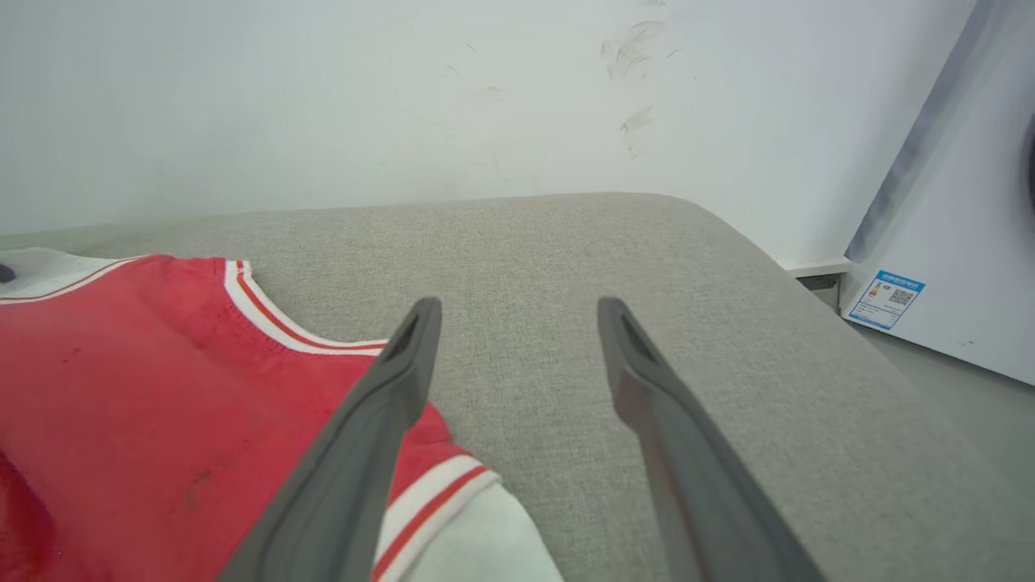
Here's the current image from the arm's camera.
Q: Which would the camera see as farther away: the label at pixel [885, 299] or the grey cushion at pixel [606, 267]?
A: The label.
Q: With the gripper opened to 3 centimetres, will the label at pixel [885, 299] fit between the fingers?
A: No.
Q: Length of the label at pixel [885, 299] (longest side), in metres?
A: 0.108 metres.
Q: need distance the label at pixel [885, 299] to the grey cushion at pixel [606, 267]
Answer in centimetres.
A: 71.4 centimetres.
